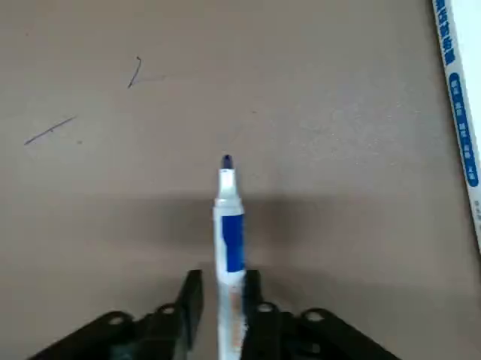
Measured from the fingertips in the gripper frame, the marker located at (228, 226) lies zero centimetres to the right, three centimetres up and zero centimetres forward.
